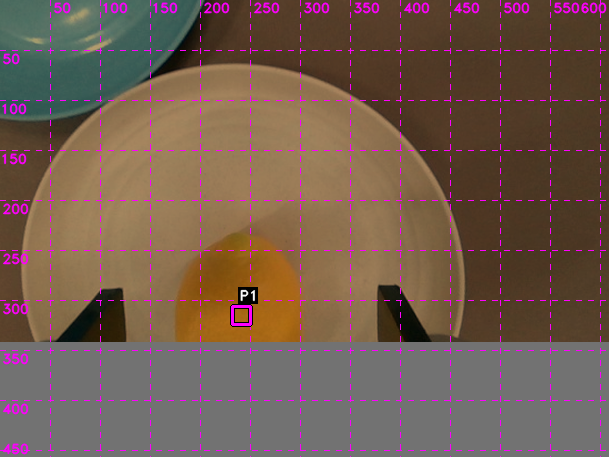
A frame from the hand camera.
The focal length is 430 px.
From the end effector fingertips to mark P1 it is 29 mm.
